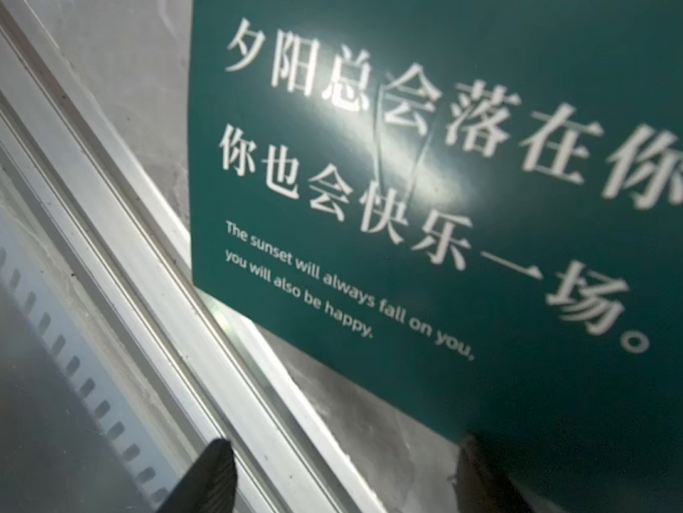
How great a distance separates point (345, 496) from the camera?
12.8 centimetres

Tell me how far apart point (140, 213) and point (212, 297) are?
0.034 meters

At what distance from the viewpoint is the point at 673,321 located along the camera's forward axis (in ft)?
0.225

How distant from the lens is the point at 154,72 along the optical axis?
106 mm

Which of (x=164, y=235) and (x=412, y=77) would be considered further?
(x=164, y=235)

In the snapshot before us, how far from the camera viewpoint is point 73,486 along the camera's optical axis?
241 millimetres

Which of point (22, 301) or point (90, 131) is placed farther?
point (22, 301)

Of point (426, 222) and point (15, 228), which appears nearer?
point (426, 222)

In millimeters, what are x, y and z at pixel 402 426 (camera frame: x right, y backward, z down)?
(15, -107, 38)

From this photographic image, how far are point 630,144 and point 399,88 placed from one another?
38 mm

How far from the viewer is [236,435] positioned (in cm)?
14.8

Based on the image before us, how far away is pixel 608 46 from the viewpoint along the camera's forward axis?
2.33 inches

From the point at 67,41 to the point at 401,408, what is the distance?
0.434ft

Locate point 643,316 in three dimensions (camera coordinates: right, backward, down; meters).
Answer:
(0.050, -0.070, 0.009)

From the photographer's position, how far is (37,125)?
0.143m

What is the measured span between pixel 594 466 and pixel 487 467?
0.021 m

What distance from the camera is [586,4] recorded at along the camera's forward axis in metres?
0.058

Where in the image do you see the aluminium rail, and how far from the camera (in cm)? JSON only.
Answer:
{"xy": [79, 245], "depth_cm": 15.5}
